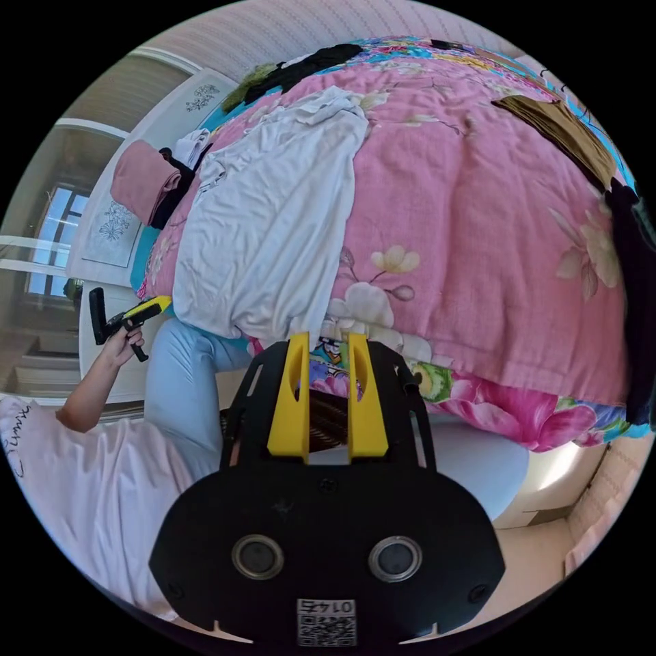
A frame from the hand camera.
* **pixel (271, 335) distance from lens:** 280 mm
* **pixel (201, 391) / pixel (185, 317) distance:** 201 mm
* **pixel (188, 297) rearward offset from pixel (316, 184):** 145 mm
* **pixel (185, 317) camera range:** 416 mm
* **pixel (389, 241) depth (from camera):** 186 mm
